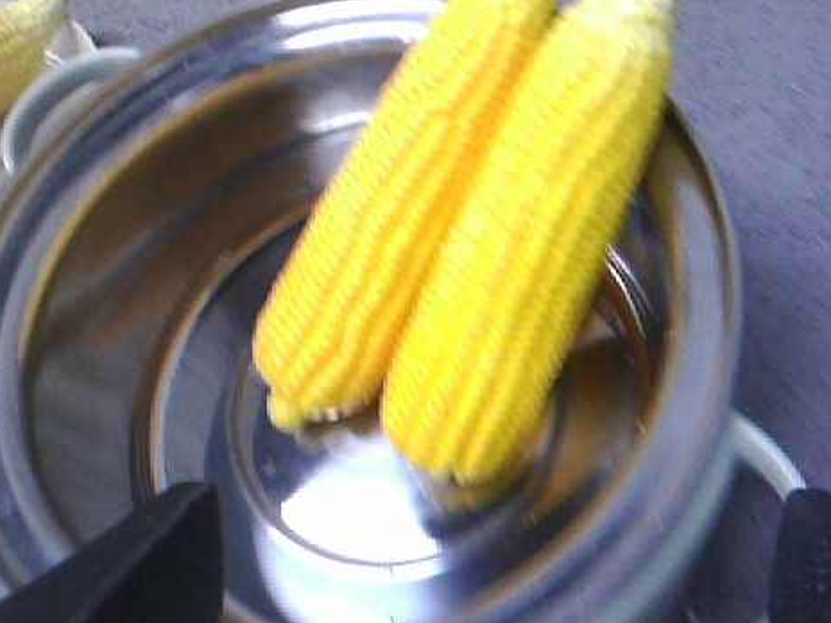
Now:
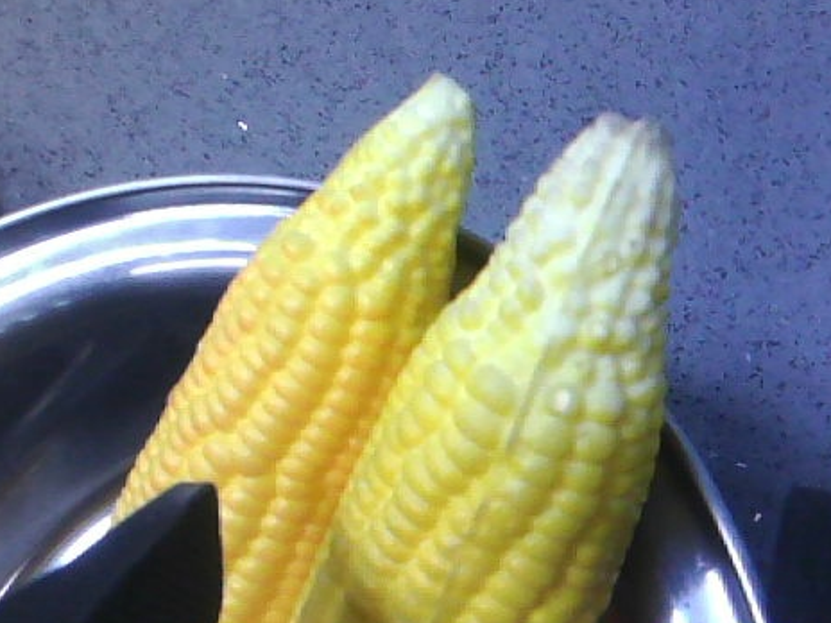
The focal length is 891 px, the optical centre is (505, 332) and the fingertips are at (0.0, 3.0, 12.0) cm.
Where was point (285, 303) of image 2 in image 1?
[471, 21]
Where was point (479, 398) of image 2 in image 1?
[589, 43]
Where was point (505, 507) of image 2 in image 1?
[600, 93]
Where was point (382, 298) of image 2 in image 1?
[520, 20]
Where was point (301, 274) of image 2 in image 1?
[480, 6]
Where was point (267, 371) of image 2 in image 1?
[459, 58]
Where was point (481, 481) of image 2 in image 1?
[588, 82]
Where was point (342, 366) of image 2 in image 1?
[500, 54]
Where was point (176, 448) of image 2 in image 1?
[402, 105]
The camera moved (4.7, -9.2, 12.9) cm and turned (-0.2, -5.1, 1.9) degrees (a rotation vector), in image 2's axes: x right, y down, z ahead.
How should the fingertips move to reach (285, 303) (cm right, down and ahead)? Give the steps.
Match in image 1: (471, 21)
Lens distortion: small
Corrected for the turn = (471, 21) rotated by (0.2, 5.1, -1.9) degrees = (540, 17)
Shift in y = 17 − 303 = -286 px
Pixels from centre = 17 − 332 = -315 px
Depth = (focal length × move down − pixels from centre × move ahead) / shift = (891 × (-9.2) − (-315) × 12.9) / (-286) = (-8197.2 − (-4063.5)) / (-286) = -4133.7 / (-286) = 14.5 cm
Right of the camera = (x − centre x) × depth / focal length = (285 − 505) × 14.5 / 891 = -3.6 cm
Down from the camera = (y − centre y) × depth / focal length = (303 − 332) × 14.5 / 891 = -0.5 cm
From the fingertips = (right, down, depth) − fingertips = (-3.6, -0.5, 14.5) − (0.0, 3.0, 12.0) = (-3.6, -3.5, 2.5) cm
Would the fingertips close on that exact spot? no
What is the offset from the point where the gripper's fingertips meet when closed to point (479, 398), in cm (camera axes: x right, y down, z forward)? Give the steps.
Match in image 1: (589, 43)
Lens distortion: small
Corrected for the turn = (589, 43) rotated by (0.2, 5.1, -1.9) degrees = (660, 32)
Shift in y = 32 − 398 = -366 px
Pixels from centre = 32 − 332 = -300 px
Depth = (focal length × move down − pixels from centre × move ahead) / shift = (891 × (-9.2) − (-300) × 12.9) / (-366) = (-8197.2 − (-3870)) / (-366) = -4327.2 / (-366) = 11.8 cm
Right of the camera = (x − centre x) × depth / focal length = (479 − 505) × 11.8 / 891 = -0.3 cm
Down from the camera = (y − centre y) × depth / focal length = (398 − 332) × 11.8 / 891 = 0.9 cm
From the fingertips = (right, down, depth) − fingertips = (-0.3, 0.9, 11.8) − (0.0, 3.0, 12.0) = (-0.3, -2.1, -0.2) cm
Would the fingertips close on that exact spot? no
